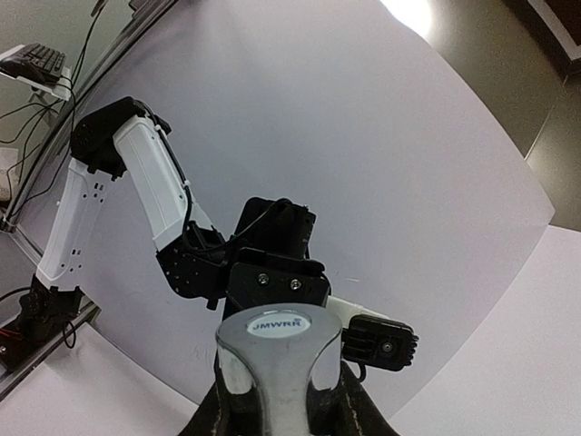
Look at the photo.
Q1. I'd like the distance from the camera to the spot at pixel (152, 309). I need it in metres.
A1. approximately 0.609 metres

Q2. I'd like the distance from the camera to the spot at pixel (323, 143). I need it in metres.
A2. approximately 0.587 metres

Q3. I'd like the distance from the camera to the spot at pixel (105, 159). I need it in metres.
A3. approximately 0.380 metres

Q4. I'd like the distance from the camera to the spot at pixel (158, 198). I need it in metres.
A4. approximately 0.326 metres

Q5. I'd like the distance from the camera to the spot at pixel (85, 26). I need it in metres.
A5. approximately 0.846 metres

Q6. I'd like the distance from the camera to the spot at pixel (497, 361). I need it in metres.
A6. approximately 0.550 metres

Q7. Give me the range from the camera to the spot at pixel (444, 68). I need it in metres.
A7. approximately 0.581 metres

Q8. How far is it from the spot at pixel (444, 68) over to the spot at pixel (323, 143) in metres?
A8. approximately 0.340 metres

